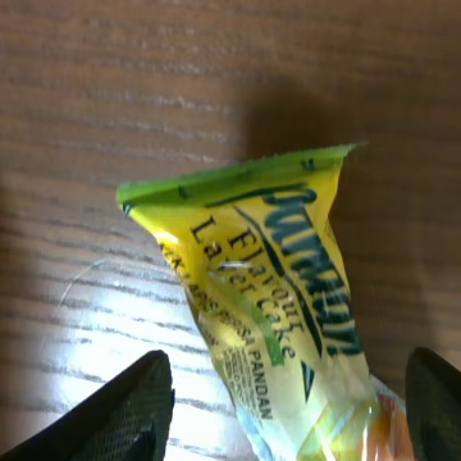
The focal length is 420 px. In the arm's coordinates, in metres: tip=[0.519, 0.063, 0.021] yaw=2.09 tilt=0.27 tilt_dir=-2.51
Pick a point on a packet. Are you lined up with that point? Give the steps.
Packet: pixel (263, 295)
Spot straight below the gripper: (282, 381)
Error right in the picture ≈ -0.004 m
Error up in the picture ≈ 0.022 m
Picture right, in the arm's axes = (cos(yaw), sin(yaw)) = (cos(2.09), sin(2.09)) = (-0.496, 0.868)
Picture up, in the arm's axes = (-sin(yaw), cos(yaw)) = (-0.868, -0.496)
Move = error right * picture right + error up * picture up = -0.004 * (-0.496, 0.868) + 0.022 * (-0.868, -0.496) = (-0.017, -0.014) m
New position = tip + move = (0.519, 0.063) + (-0.017, -0.014) = (0.502, 0.049) m
Distance to move = sqrt((-0.017)^2 + (-0.014)^2) = 0.022 m
Lined up (within 0.02 m)? 0.022 >= 0.02, so no
